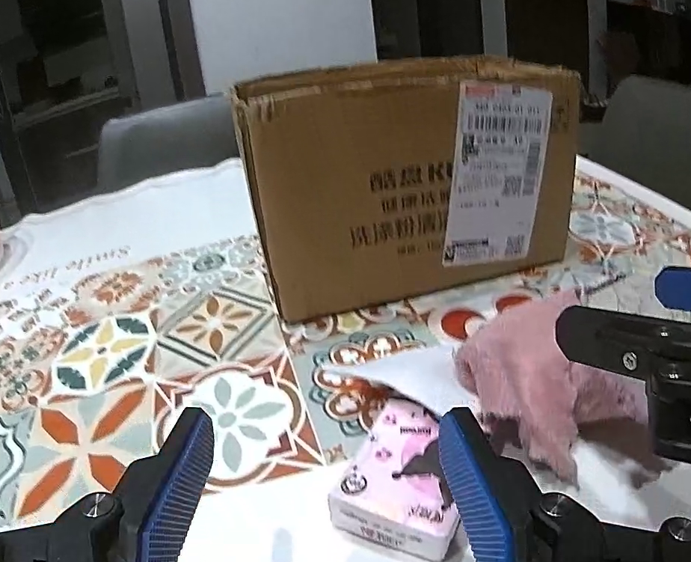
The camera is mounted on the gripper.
Pixel 415,18 and the pink tissue pack @ 395,483: which one is nearer to the camera? Answer: Of pixel 415,18 and the pink tissue pack @ 395,483, the lower depth value goes to the pink tissue pack @ 395,483.
Pixel 594,341 and pixel 600,411: which one is nearer to the camera? Answer: Of pixel 594,341 and pixel 600,411, the lower depth value goes to pixel 594,341.
Pixel 670,89 and pixel 57,36: which one is nearer to the camera? Answer: Of pixel 670,89 and pixel 57,36, the lower depth value goes to pixel 670,89.
